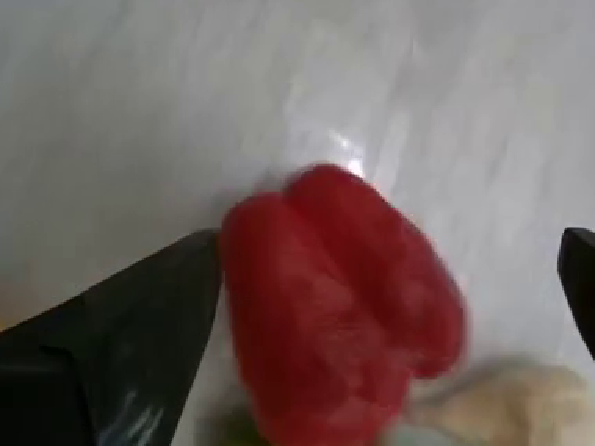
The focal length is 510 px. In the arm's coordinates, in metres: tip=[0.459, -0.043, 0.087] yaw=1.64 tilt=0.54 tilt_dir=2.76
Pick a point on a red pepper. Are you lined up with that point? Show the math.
Red pepper: at (337, 298)
Where the gripper would land: (351, 250)
Gap right in the image ~ -0.005 m
Gap up in the image ~ -0.012 m
Image right, in the arm's axes = (cos(yaw), sin(yaw)) = (cos(1.64), sin(1.64)) = (-0.069, 0.998)
Image up, in the arm's axes = (-sin(yaw), cos(yaw)) = (-0.998, -0.069)
Move = gap right * image right + gap up * image up = -0.005 * (-0.069, 0.998) + (-0.012) * (-0.998, -0.069) = (0.012, -0.004) m
New position = tip + move = (0.459, -0.043) + (0.012, -0.004) = (0.471, -0.047) m
Length of the move = sqrt(0.012**2 + (-0.004)**2) = 0.013 m
Lined up (within 0.02 m)? 0.013 < 0.02, so yes
